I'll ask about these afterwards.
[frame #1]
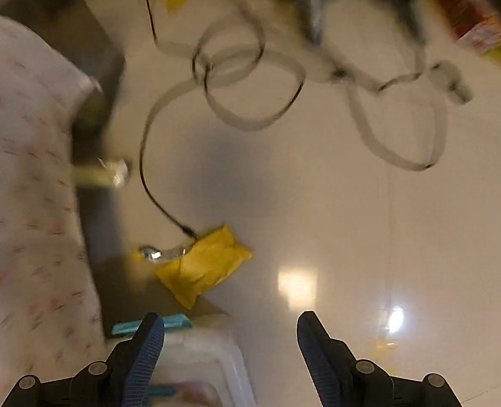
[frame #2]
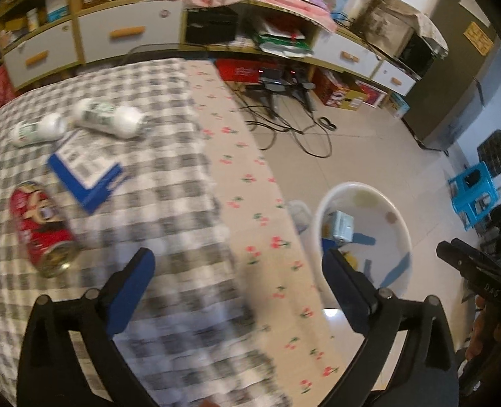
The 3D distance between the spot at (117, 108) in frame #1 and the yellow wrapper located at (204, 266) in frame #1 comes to 283 mm.
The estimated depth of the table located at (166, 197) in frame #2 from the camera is 180 mm.
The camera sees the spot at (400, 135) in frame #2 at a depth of 1087 mm.
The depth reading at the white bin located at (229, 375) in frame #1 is 210 mm.
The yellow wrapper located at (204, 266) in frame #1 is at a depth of 326 mm.
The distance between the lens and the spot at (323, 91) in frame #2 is 890 mm.
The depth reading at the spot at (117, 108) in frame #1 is 358 mm.
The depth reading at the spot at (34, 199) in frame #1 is 172 mm.
